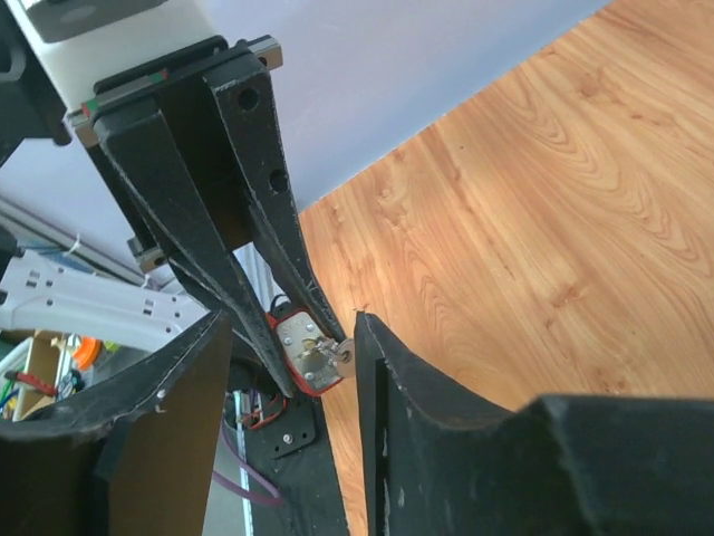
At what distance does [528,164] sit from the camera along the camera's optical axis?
56.6 cm

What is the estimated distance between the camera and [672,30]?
1.814 ft

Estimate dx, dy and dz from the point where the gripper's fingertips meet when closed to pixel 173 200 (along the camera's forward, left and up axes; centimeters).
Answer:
(1.3, 4.2, 4.1)

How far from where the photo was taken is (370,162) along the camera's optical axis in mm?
773

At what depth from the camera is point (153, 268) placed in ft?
0.710

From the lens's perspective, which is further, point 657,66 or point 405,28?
point 405,28

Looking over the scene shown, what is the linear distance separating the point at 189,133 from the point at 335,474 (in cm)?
43.3

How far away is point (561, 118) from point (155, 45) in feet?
1.717

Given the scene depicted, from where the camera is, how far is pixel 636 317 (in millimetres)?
435

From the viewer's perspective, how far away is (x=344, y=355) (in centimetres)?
19.3

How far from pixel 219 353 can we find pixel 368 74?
2.001ft

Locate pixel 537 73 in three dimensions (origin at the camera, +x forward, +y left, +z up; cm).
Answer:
(62.6, -22.5, 24.5)

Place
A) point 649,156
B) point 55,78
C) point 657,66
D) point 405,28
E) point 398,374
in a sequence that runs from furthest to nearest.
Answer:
point 405,28
point 657,66
point 649,156
point 55,78
point 398,374

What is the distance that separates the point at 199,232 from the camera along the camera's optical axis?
0.169m

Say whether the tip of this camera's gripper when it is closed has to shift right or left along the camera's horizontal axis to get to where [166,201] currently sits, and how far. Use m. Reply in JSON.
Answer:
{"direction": "left", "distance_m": 0.044}

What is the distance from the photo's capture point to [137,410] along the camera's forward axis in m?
0.072

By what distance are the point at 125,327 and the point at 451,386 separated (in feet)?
1.381

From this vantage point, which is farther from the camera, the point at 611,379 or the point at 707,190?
the point at 707,190

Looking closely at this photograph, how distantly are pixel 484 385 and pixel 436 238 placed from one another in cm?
18.7

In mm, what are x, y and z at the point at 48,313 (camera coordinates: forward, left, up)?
(398, 275, -40)

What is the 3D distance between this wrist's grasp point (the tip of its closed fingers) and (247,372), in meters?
0.377

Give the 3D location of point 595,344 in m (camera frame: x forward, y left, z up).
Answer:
(0.442, -0.206, -0.067)

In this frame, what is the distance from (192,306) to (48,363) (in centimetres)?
80.4

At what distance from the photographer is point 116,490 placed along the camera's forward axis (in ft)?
0.195

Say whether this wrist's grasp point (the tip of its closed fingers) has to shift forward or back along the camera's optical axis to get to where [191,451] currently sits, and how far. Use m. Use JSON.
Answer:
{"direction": "back", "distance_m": 0.052}

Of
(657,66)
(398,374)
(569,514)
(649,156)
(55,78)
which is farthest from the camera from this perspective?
(657,66)
